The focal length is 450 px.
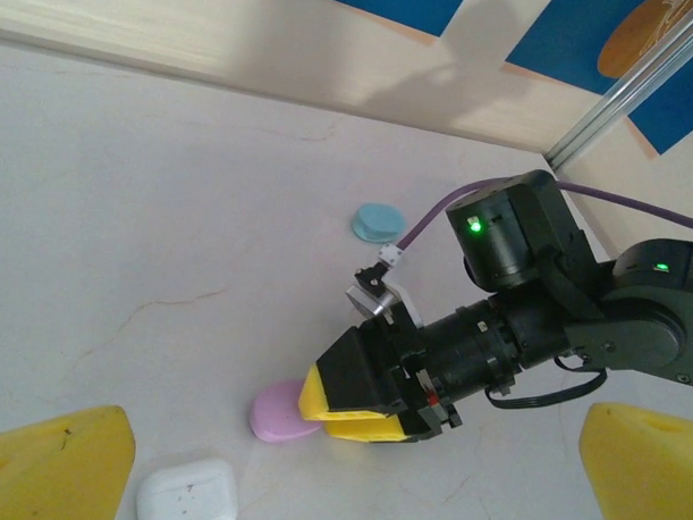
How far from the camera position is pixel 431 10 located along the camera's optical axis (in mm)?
559

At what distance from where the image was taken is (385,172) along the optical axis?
0.59 meters

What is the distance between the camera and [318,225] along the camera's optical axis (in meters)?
0.48

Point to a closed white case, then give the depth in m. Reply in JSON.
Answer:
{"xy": [186, 501], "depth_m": 0.270}

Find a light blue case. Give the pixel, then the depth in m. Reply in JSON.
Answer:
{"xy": [380, 223], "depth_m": 0.491}

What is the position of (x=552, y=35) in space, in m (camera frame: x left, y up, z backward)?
(-0.300, 0.325, -0.641)

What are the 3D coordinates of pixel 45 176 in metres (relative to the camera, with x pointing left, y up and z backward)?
(0.255, 0.071, -0.376)

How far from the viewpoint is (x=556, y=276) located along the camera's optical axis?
0.26 meters

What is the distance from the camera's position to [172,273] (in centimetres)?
37.6

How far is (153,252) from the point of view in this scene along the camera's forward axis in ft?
1.24

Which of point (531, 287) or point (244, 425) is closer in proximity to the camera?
point (531, 287)

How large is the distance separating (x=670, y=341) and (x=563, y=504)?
0.26 m

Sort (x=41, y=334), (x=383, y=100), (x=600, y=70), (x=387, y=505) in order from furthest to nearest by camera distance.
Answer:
1. (x=600, y=70)
2. (x=383, y=100)
3. (x=387, y=505)
4. (x=41, y=334)

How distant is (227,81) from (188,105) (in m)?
0.09

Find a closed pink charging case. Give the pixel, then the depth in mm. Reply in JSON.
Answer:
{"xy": [277, 411], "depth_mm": 320}

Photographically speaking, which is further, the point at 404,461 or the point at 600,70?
the point at 600,70

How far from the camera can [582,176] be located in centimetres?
84.9

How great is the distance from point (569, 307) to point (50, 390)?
33.3cm

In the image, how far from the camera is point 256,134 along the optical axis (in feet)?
1.71

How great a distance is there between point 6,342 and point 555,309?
0.36 meters
